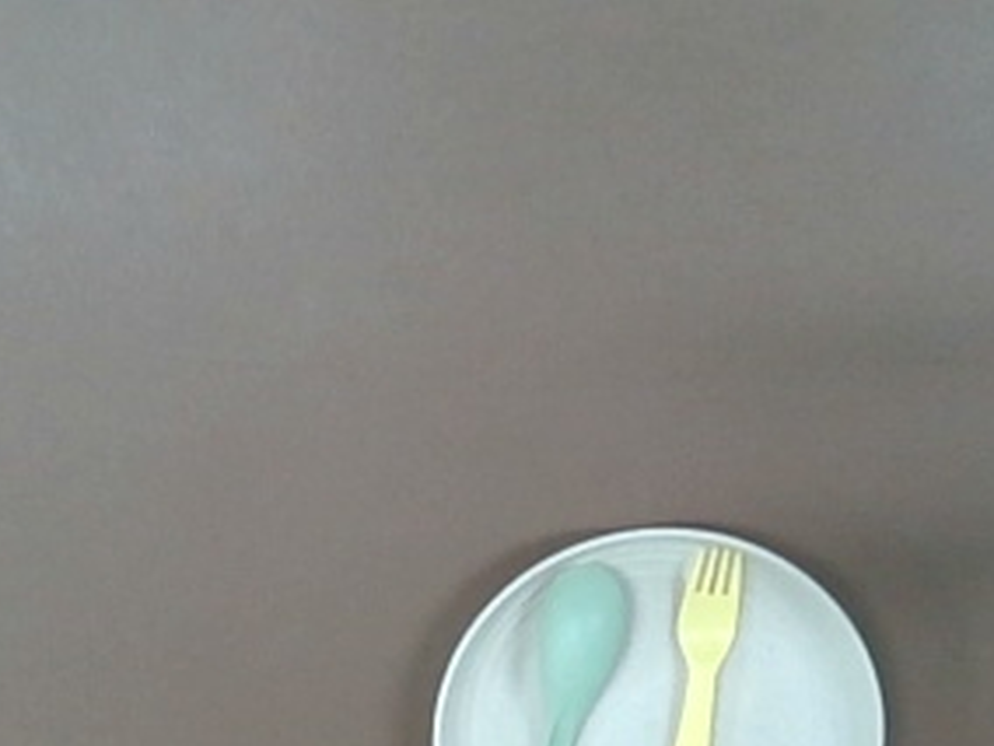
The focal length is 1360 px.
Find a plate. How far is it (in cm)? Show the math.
Location: (799, 733)
Endpoints: (432, 738), (883, 738)
Size in the image = 883 - 432 = 451 px
Actual size ≈ 20.5 cm
Distance from the camera = focal length · actual size / size in the image = 1360 · 20.5 / 451 = 61.8 cm
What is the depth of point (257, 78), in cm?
55.6
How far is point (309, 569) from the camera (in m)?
0.61
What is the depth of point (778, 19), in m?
0.55
